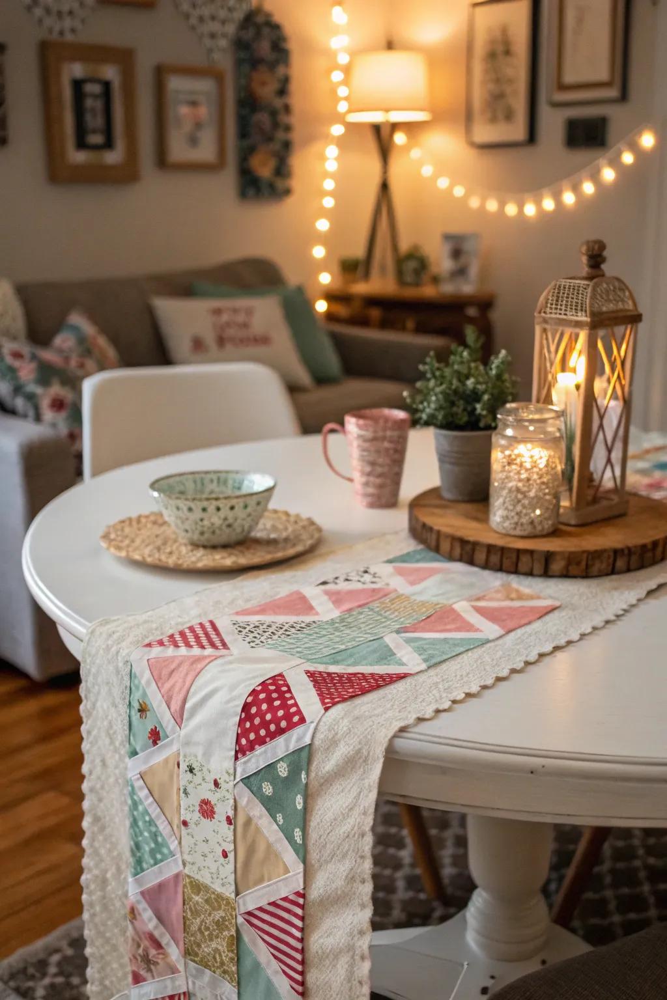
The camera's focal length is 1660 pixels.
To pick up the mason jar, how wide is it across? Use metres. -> Best guess: 0.09 meters.
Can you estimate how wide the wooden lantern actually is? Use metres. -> roughly 0.13 meters
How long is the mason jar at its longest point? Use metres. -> It comes to about 0.16 meters.
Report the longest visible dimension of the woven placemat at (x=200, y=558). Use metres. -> I make the woven placemat at (x=200, y=558) about 0.28 meters.
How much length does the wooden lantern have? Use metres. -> About 0.35 meters.
